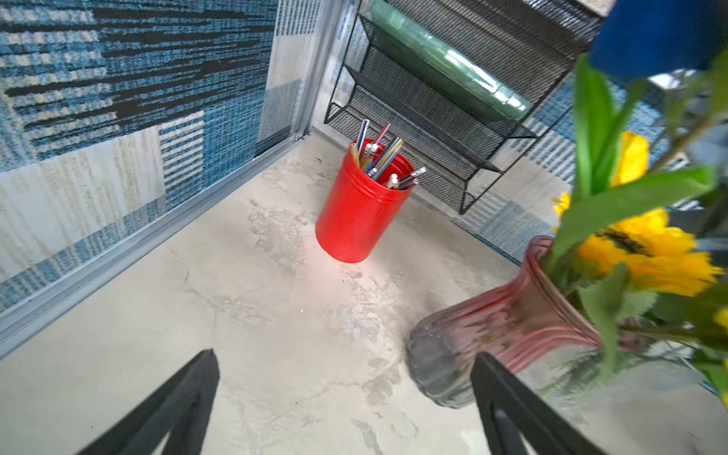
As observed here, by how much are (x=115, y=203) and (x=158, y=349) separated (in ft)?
0.591

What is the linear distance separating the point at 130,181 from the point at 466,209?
0.510 meters

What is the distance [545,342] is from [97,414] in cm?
38.4

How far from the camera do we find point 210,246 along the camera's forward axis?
34.5 cm

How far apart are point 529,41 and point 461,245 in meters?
0.354

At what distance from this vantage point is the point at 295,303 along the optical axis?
33.8 cm

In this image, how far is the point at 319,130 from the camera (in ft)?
2.019

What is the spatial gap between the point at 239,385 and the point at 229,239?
17.8 cm

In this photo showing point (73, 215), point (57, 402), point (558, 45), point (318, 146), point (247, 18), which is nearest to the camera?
point (57, 402)

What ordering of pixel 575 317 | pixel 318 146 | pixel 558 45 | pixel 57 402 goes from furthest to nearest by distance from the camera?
pixel 318 146, pixel 558 45, pixel 57 402, pixel 575 317

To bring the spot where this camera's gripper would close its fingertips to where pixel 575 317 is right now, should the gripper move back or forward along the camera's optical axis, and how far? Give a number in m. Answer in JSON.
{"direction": "forward", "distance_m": 0.091}

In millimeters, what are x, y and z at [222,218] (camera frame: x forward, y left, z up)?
(379, 193, 3)

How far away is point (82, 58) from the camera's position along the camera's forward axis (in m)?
0.213

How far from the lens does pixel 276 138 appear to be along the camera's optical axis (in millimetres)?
613

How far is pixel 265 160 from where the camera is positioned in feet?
1.663

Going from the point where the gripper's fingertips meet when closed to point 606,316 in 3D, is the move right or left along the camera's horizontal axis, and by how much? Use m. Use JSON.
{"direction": "right", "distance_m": 0.169}

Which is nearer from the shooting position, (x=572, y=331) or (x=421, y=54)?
(x=572, y=331)

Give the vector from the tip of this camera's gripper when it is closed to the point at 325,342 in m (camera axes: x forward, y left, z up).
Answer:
(0.224, 0.034, -0.093)

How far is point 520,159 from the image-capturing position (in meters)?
0.517

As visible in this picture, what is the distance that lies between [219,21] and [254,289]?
313 millimetres

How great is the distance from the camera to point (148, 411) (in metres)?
0.066

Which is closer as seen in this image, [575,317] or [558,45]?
[575,317]

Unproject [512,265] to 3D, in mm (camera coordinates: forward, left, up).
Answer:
(579, -366, -96)

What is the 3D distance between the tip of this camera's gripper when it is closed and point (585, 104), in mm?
151

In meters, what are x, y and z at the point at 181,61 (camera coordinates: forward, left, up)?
(0.293, 0.196, 0.172)

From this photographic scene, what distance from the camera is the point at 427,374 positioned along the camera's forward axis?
0.312 meters

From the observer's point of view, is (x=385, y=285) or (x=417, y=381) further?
(x=385, y=285)
